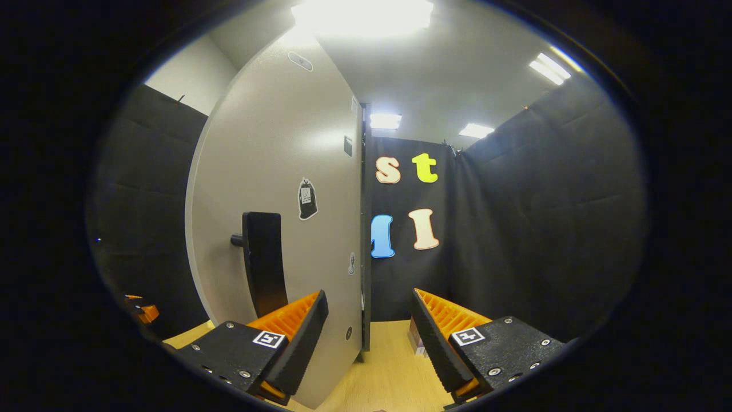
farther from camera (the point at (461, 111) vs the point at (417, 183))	The point at (461, 111).
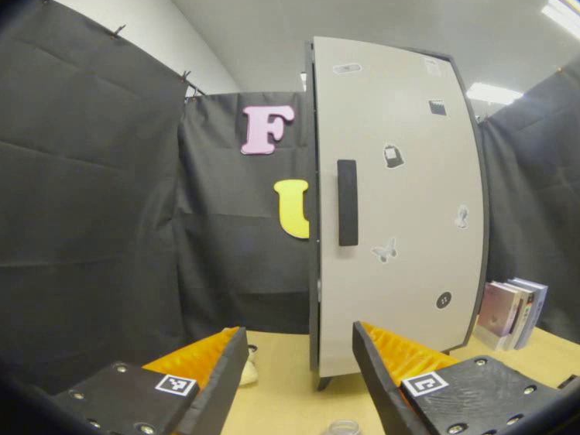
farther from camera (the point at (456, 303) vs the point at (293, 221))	The point at (293, 221).
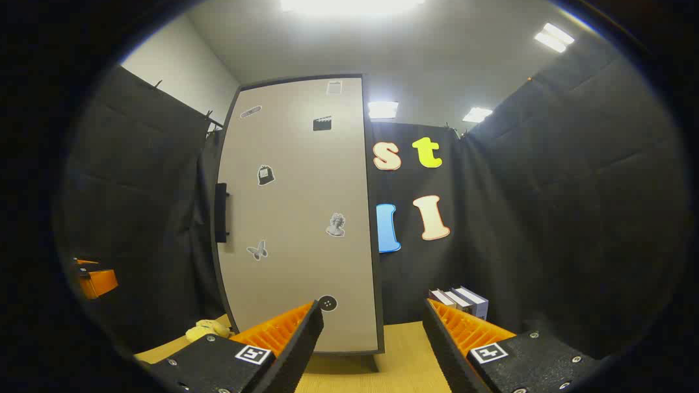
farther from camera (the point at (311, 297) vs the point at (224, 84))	The point at (224, 84).
